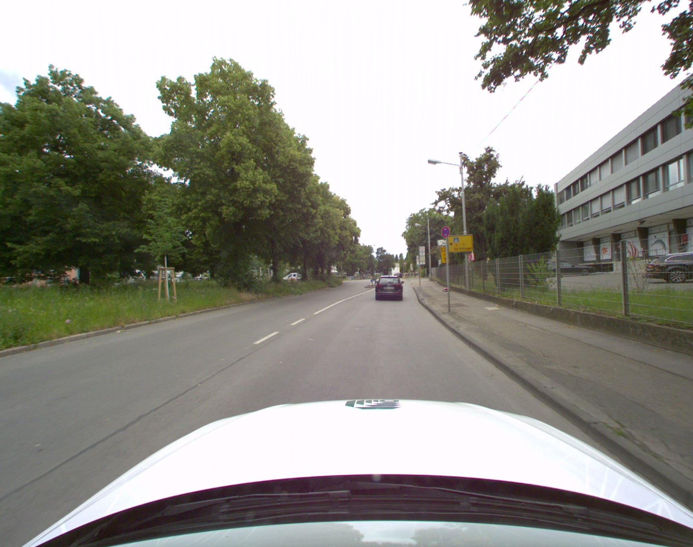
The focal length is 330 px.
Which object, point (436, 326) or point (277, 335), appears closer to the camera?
point (277, 335)

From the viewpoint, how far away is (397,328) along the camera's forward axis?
9486mm

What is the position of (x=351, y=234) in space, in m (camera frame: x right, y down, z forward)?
(0.83, -5.29, 45.68)

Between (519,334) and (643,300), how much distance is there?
3.04m

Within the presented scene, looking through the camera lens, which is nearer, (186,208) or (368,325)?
(368,325)

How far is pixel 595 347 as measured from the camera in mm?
5529

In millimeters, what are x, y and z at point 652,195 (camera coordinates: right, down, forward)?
(24588, -6173, 24728)

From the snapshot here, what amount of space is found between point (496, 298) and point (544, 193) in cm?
497

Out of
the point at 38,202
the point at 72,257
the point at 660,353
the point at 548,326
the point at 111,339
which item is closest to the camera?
the point at 660,353

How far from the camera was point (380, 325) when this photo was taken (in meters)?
10.3

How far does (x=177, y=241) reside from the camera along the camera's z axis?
52.9 ft

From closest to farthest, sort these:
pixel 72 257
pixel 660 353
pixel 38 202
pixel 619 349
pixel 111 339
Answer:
pixel 660 353 → pixel 619 349 → pixel 111 339 → pixel 38 202 → pixel 72 257

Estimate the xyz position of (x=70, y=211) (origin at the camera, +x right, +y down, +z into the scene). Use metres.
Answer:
(-15.31, -3.40, 19.46)

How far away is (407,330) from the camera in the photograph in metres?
9.06

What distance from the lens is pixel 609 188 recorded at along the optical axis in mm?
30052

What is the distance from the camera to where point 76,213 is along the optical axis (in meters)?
18.5

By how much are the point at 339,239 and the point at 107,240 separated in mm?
26755

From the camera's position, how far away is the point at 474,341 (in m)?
6.91

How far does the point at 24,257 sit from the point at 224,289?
11.6 m

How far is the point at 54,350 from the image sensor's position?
24.4 ft

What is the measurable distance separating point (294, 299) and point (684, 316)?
2027cm

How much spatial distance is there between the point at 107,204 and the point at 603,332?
25203 mm

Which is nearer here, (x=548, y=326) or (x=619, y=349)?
(x=619, y=349)
